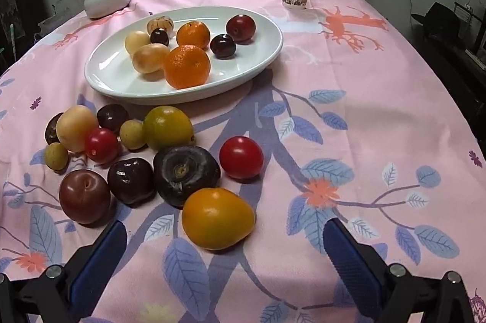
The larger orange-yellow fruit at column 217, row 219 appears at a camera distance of 0.124 m.
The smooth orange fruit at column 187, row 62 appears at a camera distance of 0.211 m.
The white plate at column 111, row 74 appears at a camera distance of 0.268 m.
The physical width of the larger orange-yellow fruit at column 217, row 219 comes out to 0.038 m.
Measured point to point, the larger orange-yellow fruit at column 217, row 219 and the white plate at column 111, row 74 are 0.247 m apart.
